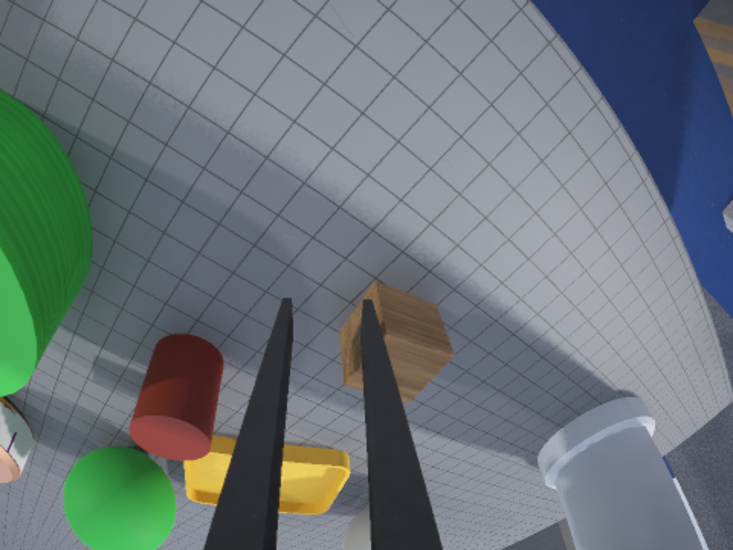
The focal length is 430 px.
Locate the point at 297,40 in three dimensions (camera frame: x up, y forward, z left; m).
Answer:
(0.066, 0.107, 0.018)

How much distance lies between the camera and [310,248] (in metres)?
0.148

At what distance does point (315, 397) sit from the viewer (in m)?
0.196

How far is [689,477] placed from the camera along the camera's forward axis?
32.35 inches

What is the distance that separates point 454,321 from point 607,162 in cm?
9.0

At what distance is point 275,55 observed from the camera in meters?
0.108

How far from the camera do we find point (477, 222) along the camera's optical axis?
0.150m

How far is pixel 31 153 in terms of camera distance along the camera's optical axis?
96mm

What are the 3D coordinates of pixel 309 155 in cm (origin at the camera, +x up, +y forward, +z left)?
(3.7, 12.8, 1.7)

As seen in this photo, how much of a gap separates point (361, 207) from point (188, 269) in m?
0.067

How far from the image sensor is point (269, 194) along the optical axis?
134 mm

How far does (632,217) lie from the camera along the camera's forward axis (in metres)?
0.157

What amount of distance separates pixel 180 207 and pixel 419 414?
15.5 centimetres

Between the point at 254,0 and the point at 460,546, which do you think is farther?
the point at 460,546

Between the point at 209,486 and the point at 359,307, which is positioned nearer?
the point at 359,307

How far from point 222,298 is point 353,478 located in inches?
6.33

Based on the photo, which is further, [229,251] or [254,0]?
[229,251]
